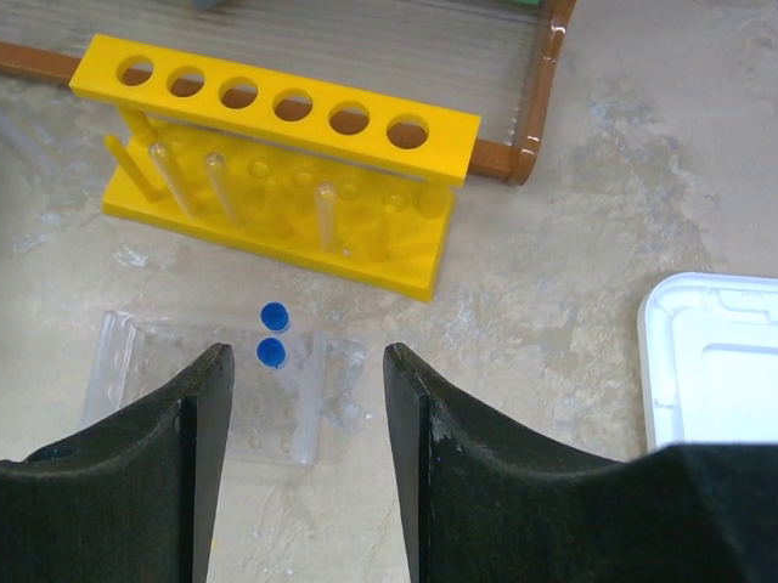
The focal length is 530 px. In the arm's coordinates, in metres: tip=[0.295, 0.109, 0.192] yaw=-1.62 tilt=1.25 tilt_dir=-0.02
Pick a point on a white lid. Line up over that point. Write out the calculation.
White lid: at (727, 327)
Going straight down, the gripper lands at: (336, 426)
Offset right in the image ≈ 0.234 m
Offset up in the image ≈ 0.053 m
Image right, in the arm's axes = (cos(yaw), sin(yaw)) = (cos(-1.62), sin(-1.62)) = (-0.049, -0.999)
Image up, in the arm's axes = (-sin(yaw), cos(yaw)) = (0.999, -0.049)
Move = offset right × image right + offset up × image up = 0.234 × (-0.049, -0.999) + 0.053 × (0.999, -0.049) = (0.041, -0.236) m
New position = tip + move = (0.295, 0.109) + (0.041, -0.236) = (0.336, -0.127) m
Distance to move = √(0.041² + (-0.236)²) = 0.240 m
Lined up to begin with (within 0.02 m)? 0.240 ≥ 0.02, so no
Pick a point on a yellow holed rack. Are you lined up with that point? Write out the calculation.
Yellow holed rack: at (298, 169)
Going straight down, the gripper lands at: (336, 426)
Offset right in the image ≈ -0.022 m
Offset up in the image ≈ 0.168 m
Image right, in the arm's axes = (cos(yaw), sin(yaw)) = (cos(-1.62), sin(-1.62)) = (-0.049, -0.999)
Image up, in the arm's axes = (-sin(yaw), cos(yaw)) = (0.999, -0.049)
Move = offset right × image right + offset up × image up = -0.022 × (-0.049, -0.999) + 0.168 × (0.999, -0.049) = (0.169, 0.014) m
New position = tip + move = (0.295, 0.109) + (0.169, 0.014) = (0.464, 0.123) m
Distance to move = √(0.169² + 0.014²) = 0.170 m
Lined up (within 0.02 m)? 0.170 ≥ 0.02, so no
